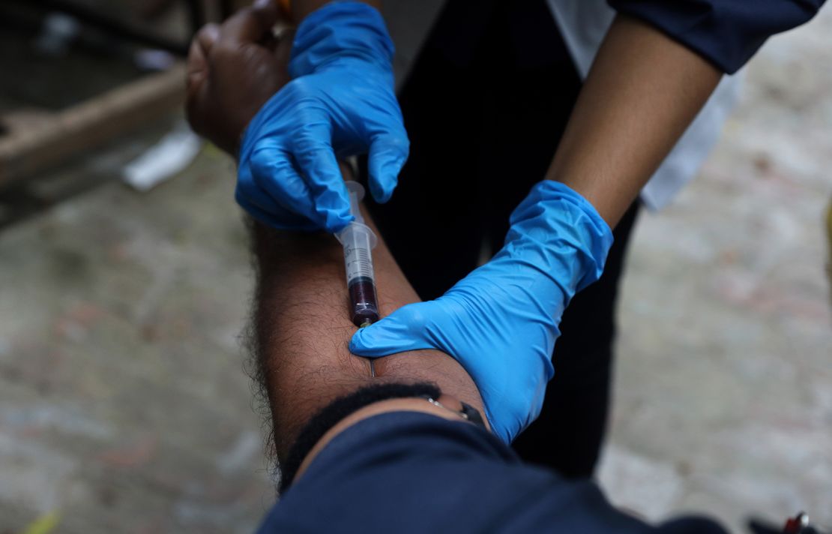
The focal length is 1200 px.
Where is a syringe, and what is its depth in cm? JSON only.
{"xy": [358, 262], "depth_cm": 73.6}
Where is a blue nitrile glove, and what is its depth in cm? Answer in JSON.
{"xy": [507, 306], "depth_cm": 70.5}
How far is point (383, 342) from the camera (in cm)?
68.0
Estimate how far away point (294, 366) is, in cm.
69.0
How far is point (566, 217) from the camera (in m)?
0.731
